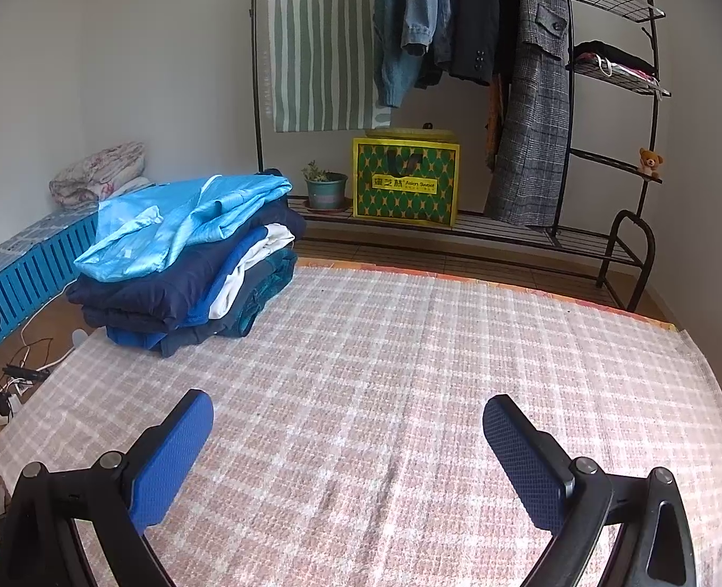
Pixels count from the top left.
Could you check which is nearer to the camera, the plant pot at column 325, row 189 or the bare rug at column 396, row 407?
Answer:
the bare rug
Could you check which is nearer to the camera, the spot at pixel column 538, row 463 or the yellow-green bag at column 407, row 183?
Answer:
the spot at pixel column 538, row 463
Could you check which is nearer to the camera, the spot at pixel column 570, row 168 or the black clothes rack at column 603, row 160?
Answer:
the black clothes rack at column 603, row 160
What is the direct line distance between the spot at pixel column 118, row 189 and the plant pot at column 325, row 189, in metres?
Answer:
1.403 m
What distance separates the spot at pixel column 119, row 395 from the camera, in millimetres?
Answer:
345 mm
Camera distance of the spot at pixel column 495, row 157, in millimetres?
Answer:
850 mm
